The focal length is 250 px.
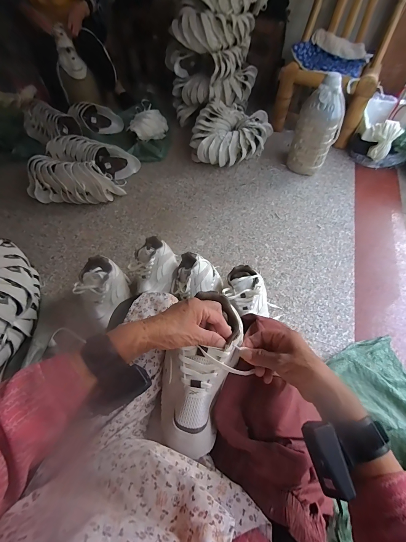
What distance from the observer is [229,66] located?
143.6 cm

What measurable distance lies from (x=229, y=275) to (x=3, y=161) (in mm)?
1366

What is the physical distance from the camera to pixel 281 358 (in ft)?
1.113

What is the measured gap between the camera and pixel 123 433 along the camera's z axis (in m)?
0.367

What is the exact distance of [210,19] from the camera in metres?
1.299

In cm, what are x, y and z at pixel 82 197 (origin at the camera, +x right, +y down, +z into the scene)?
(-57.2, -35.1, 121.2)

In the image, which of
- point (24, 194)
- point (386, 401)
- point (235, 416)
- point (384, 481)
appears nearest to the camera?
point (384, 481)

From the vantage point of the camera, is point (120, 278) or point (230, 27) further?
point (230, 27)

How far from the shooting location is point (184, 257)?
885 millimetres

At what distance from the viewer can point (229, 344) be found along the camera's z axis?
0.380 meters

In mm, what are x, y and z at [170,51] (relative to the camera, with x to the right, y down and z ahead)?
(-192, -1296, 1504)

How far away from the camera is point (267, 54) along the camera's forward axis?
1.606 metres

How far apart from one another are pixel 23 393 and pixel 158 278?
1.953 ft

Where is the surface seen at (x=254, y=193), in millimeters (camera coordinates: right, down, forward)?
(260, -391, 1284)

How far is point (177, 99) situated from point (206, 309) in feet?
5.557

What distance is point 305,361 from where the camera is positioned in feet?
1.060

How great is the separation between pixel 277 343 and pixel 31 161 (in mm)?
1360

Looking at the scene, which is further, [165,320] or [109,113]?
[109,113]

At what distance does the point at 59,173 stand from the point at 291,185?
1.128 metres

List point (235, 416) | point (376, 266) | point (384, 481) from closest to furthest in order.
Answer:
1. point (384, 481)
2. point (235, 416)
3. point (376, 266)

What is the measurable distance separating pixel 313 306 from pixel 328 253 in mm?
280

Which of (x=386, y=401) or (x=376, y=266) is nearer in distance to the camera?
(x=386, y=401)

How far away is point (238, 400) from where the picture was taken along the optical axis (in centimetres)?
37.9
